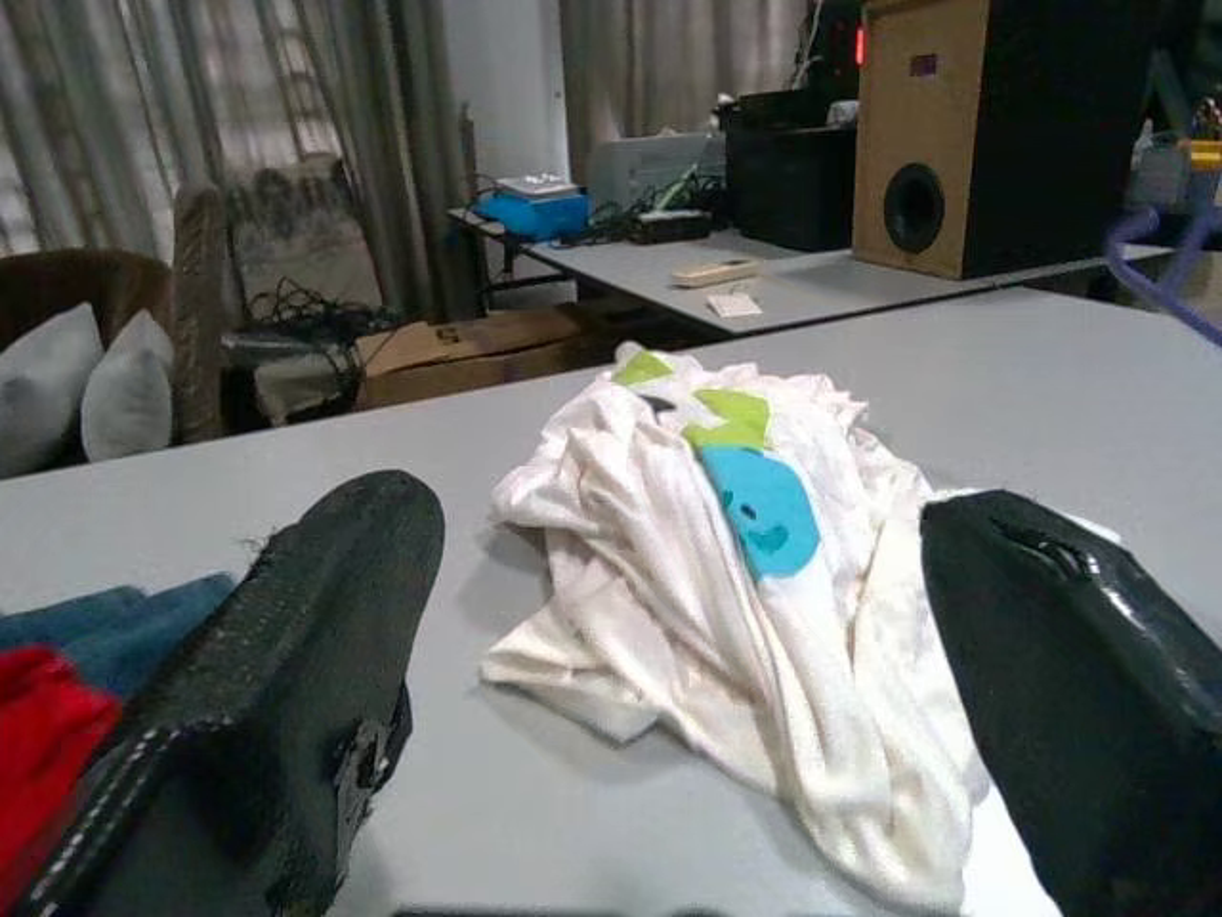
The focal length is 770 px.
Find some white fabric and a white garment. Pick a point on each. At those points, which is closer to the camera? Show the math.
White fabric: pixel (128, 402), depth ≈ 123.8 cm
White garment: pixel (804, 677), depth ≈ 29.9 cm
Compare the depths: 29.9 < 123.8
Closer: white garment
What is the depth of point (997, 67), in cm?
87.0
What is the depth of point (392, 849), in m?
0.278
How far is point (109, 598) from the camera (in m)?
0.356
